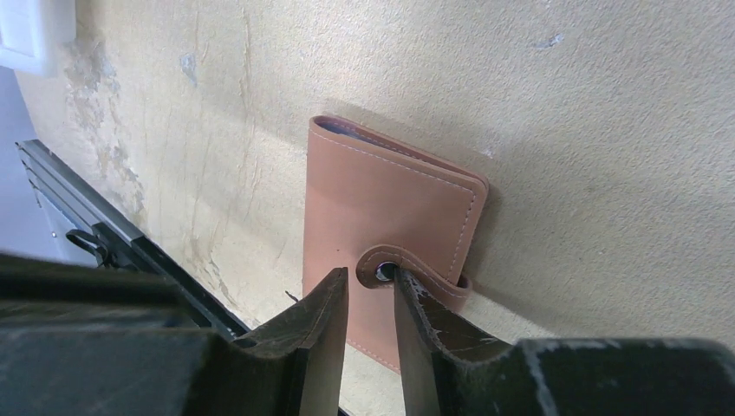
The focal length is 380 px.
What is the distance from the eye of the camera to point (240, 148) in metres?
0.21

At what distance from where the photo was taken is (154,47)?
22.2cm

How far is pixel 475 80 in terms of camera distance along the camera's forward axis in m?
0.12

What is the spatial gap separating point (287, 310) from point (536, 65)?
9.7 centimetres

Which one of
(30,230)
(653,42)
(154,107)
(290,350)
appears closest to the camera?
(290,350)

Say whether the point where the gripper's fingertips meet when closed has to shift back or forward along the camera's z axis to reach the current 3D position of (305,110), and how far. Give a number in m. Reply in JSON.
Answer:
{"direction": "forward", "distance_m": 0.020}

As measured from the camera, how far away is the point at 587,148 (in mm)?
108

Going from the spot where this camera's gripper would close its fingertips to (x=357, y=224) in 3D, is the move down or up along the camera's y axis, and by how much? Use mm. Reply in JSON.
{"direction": "up", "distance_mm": 21}

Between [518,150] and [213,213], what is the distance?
0.676ft

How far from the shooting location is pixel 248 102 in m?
0.19

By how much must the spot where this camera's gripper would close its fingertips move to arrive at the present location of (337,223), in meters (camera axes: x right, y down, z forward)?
(-0.014, -0.022, 0.011)

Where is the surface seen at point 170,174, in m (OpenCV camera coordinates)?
(-0.149, -0.028, 0.272)

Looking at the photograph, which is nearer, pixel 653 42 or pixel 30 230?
pixel 653 42

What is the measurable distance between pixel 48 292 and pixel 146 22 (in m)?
0.18

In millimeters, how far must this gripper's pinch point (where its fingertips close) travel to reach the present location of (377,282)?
7

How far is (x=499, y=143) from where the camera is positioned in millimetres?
122

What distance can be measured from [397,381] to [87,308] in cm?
15.1

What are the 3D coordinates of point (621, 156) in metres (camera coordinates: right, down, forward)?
(0.069, -0.016, 0.103)

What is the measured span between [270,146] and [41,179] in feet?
1.54

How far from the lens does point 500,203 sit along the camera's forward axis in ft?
0.42

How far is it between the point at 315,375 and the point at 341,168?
9.1cm

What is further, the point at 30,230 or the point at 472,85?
the point at 30,230

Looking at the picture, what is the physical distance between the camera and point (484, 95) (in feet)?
0.39

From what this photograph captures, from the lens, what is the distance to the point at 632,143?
101 millimetres

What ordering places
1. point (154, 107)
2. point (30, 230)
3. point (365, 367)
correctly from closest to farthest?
point (365, 367) < point (154, 107) < point (30, 230)

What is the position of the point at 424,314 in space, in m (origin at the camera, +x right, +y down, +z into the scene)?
(0.012, 0.025, 0.093)

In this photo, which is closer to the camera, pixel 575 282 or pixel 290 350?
pixel 290 350
